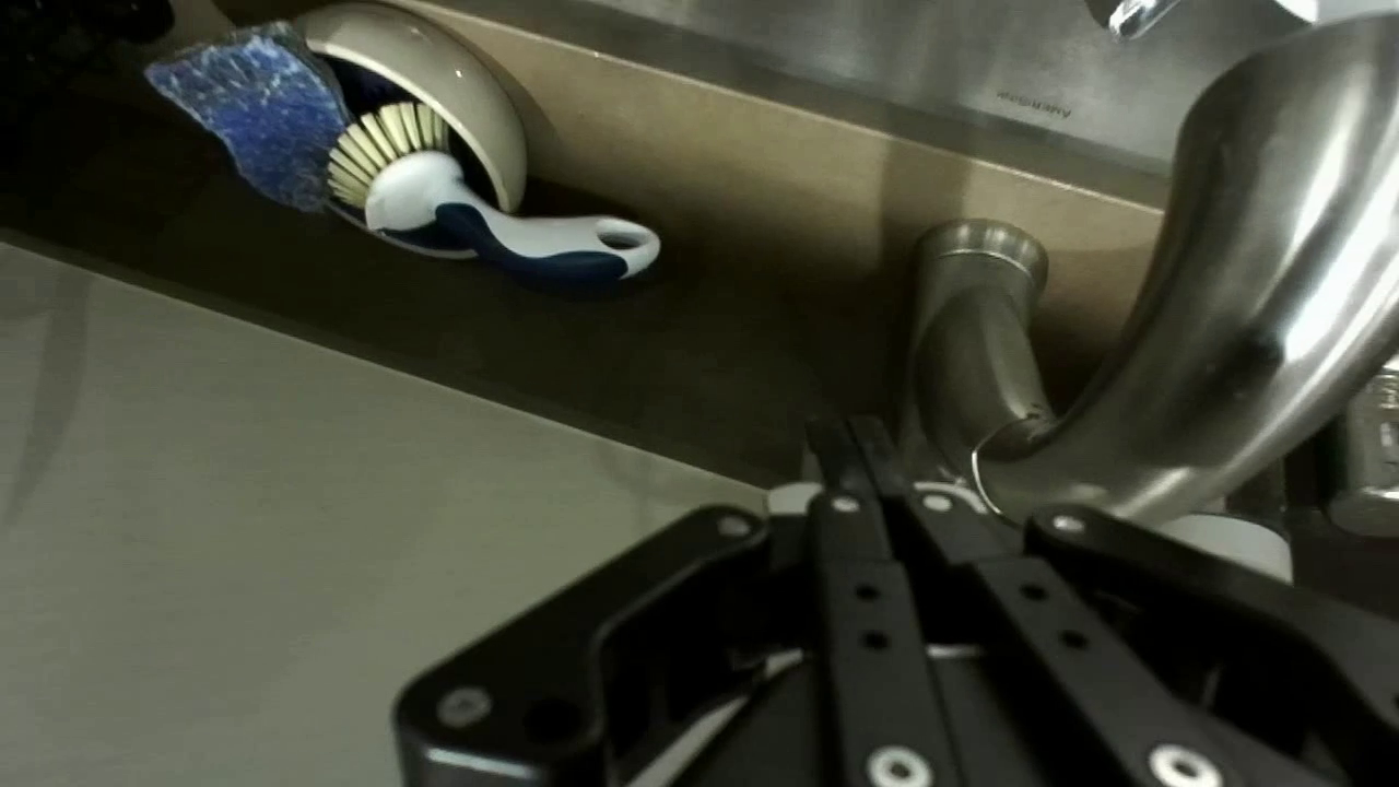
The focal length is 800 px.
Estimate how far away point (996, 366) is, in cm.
27.8
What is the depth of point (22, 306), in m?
0.450
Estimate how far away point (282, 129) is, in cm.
36.7
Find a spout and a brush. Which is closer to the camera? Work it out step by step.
Spout: pixel (1260, 335), depth ~ 13.4 cm
Brush: pixel (390, 171), depth ~ 36.9 cm
Compare the depths: 13.4 < 36.9
Closer: spout
